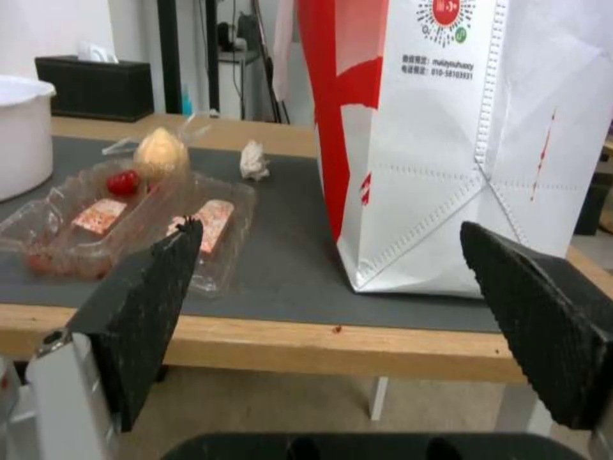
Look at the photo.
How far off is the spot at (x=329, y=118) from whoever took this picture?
29.7 cm
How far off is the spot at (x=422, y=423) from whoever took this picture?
111.1 cm
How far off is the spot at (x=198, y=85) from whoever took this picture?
131.3 cm
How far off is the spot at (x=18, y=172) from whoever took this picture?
37.6 cm
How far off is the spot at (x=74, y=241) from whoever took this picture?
31.0 cm
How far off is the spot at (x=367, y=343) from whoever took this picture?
26.0 cm
